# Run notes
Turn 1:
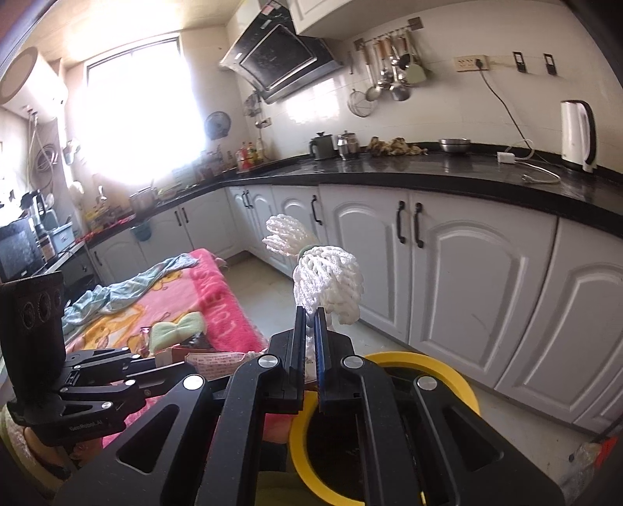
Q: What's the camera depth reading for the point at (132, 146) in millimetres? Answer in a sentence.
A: It's 1605mm away.
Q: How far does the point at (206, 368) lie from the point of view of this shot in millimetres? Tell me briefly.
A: Estimated at 148mm.
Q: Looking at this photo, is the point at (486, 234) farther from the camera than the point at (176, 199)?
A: no
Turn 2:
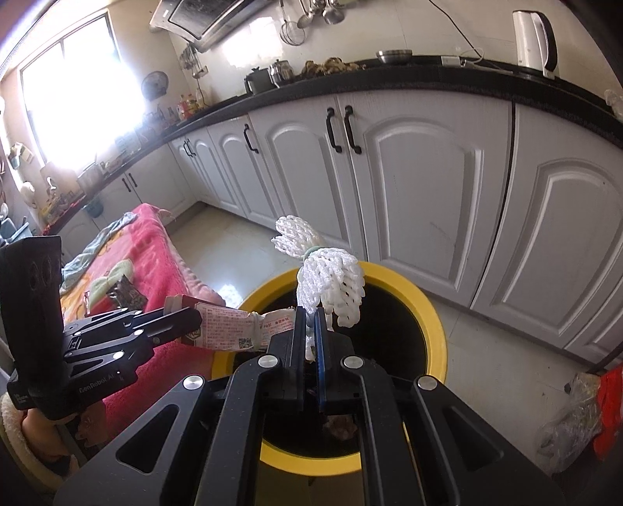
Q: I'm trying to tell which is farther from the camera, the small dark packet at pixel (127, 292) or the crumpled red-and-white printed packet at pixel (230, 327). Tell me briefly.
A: Farther: the small dark packet
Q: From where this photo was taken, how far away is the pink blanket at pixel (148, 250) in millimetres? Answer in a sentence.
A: Its depth is about 430mm.
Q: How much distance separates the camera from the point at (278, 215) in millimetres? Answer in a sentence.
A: Its depth is about 1065mm.
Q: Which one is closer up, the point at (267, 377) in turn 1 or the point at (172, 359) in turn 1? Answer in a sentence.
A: The point at (267, 377) in turn 1 sits closer.
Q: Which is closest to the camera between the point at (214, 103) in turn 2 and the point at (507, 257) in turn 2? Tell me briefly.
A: The point at (507, 257) in turn 2, it seems.
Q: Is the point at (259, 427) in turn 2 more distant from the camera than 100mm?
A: no
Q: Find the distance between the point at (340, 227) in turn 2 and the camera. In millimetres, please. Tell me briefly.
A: Estimated at 812mm.
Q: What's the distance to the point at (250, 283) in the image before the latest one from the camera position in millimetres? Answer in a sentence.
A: The depth is 1718mm.
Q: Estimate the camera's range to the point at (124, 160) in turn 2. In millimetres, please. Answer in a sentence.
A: It's roughly 1491mm from the lens.
